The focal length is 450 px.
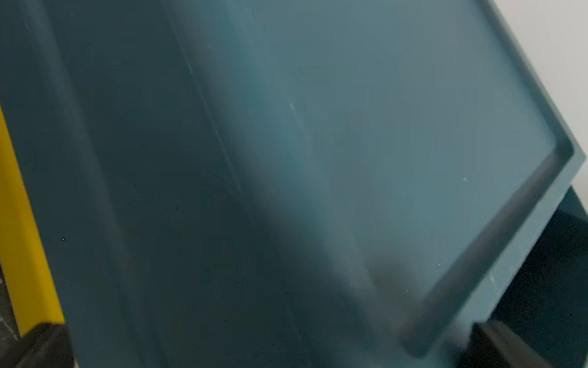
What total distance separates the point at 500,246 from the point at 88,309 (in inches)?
5.37

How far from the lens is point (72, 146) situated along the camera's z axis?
0.466 feet

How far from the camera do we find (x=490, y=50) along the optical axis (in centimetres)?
19.7

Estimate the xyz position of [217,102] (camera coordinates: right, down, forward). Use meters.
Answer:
(-0.016, -0.017, 0.093)

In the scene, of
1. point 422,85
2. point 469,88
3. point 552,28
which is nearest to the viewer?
point 422,85

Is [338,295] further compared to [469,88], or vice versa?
[469,88]

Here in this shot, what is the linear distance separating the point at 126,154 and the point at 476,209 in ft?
0.344

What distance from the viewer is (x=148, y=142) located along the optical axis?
0.373 feet

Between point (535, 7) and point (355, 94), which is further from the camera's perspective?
point (535, 7)

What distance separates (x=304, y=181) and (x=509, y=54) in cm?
16.2

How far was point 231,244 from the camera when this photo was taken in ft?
0.327

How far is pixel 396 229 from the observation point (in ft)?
0.374

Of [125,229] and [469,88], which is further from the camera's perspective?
[469,88]

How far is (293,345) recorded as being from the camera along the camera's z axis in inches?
3.69

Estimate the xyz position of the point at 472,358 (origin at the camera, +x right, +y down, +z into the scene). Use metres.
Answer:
(0.038, 0.034, 0.108)

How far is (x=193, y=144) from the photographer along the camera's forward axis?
0.332 ft

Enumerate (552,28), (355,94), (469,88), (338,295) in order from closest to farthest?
(338,295), (355,94), (469,88), (552,28)

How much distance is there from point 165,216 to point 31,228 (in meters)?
0.113

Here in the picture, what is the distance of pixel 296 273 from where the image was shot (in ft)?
0.297

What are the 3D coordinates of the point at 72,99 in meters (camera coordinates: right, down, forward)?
(-0.072, -0.026, 0.139)

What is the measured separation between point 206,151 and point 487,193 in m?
0.098

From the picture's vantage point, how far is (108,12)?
0.113 meters

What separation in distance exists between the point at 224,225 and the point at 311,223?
0.067 feet
